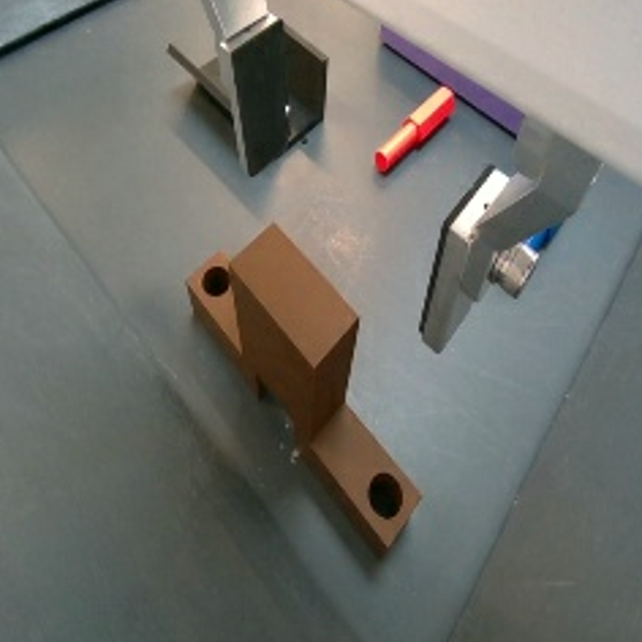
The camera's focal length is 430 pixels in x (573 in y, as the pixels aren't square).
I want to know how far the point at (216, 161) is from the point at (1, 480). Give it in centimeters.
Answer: Around 25.9 centimeters, point to point.
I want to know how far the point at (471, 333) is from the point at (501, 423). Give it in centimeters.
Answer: Around 5.4 centimeters, point to point.
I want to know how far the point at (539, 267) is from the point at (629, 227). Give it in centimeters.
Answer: Around 10.2 centimeters, point to point.
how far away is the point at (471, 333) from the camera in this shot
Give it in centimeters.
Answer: Approximately 31.8 centimeters.
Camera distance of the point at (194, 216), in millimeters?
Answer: I'd say 349 millimeters.
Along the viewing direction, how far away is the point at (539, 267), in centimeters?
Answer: I'd estimate 34.7 centimeters.
